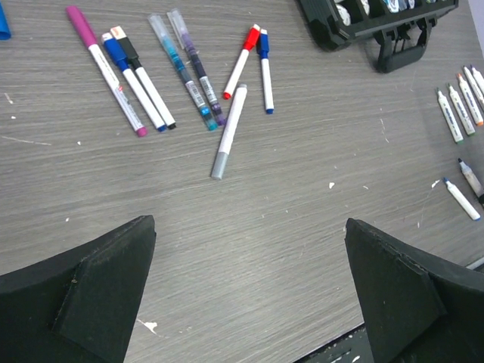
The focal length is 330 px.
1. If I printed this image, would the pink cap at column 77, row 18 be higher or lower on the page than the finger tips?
Higher.
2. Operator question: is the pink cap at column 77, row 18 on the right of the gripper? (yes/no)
No.
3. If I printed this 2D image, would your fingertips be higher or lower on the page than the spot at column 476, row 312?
Higher.
